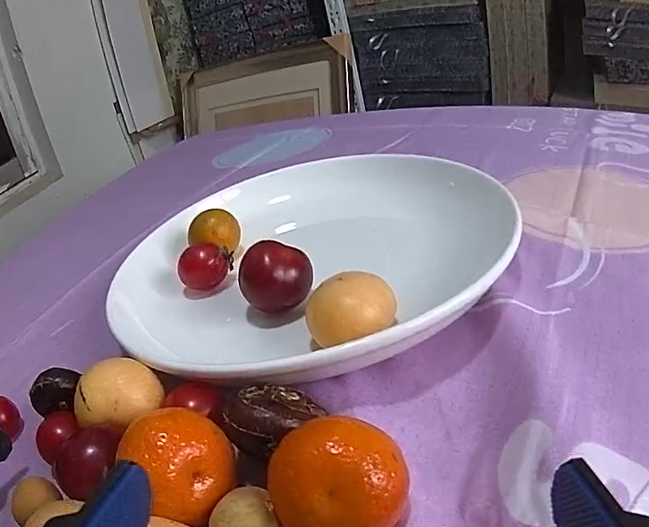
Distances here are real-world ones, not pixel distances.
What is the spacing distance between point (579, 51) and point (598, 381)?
51.76 inches

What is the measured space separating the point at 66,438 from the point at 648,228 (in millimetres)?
381

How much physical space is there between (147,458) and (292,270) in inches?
5.25

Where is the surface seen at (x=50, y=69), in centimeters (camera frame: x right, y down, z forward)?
(-85.2, -63.1, 127.4)

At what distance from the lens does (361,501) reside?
0.444 ft

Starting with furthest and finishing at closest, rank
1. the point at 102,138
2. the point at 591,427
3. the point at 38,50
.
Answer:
1. the point at 102,138
2. the point at 38,50
3. the point at 591,427

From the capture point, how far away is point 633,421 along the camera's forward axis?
16.7cm

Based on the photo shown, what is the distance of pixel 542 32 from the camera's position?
3.668 ft

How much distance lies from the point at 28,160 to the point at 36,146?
2.04 inches

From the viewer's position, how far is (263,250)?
26.7 centimetres

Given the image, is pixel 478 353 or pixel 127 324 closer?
pixel 478 353

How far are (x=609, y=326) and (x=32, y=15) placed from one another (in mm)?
1637

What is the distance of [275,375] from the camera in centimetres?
19.7

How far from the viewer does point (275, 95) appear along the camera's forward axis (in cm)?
146.5

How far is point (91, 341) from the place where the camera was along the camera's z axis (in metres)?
0.319

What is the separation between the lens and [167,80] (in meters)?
1.640

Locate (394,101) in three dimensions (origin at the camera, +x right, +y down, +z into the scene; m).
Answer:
(0.206, -0.496, 1.422)

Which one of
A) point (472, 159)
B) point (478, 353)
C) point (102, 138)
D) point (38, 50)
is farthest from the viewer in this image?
point (102, 138)

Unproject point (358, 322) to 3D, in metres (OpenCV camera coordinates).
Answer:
(0.015, 0.026, 0.217)

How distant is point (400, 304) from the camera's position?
10.30 inches

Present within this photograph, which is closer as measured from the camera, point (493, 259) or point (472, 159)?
point (493, 259)

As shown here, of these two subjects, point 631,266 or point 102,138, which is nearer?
point 631,266

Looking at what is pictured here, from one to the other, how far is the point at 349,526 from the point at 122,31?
5.682 feet
